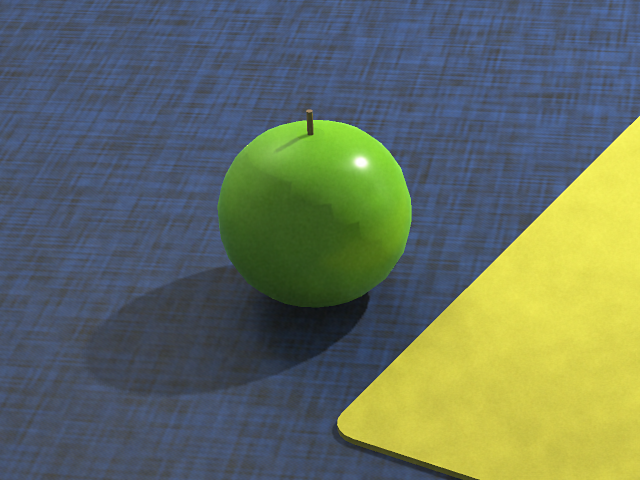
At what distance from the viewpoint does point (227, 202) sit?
0.82 m

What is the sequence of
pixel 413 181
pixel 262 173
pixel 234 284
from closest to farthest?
pixel 262 173
pixel 234 284
pixel 413 181

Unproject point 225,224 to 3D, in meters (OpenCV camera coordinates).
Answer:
(-0.037, -0.006, 0.827)

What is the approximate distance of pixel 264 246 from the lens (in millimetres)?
811

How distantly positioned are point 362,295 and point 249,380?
6.4cm

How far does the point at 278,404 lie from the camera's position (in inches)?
31.15

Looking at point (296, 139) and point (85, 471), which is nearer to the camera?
point (85, 471)

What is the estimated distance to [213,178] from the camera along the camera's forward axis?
94.5cm

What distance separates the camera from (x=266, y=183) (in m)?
0.81

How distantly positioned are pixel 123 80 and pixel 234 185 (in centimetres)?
22.9

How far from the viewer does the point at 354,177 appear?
81.0 cm

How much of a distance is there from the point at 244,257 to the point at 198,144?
6.41 inches

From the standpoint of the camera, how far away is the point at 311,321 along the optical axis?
84.0 centimetres

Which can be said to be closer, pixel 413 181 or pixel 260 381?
pixel 260 381

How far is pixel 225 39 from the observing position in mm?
1071

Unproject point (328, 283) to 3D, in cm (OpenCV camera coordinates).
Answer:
(0.3, 1.7, 81.6)

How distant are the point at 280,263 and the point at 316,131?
0.06 metres

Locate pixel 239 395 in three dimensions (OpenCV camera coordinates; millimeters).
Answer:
(-30, 59, 797)

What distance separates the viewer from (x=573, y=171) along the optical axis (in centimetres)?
93.6

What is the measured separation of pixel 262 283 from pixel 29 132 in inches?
8.38

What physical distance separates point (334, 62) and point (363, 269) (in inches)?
9.69

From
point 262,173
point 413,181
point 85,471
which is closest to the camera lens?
point 85,471
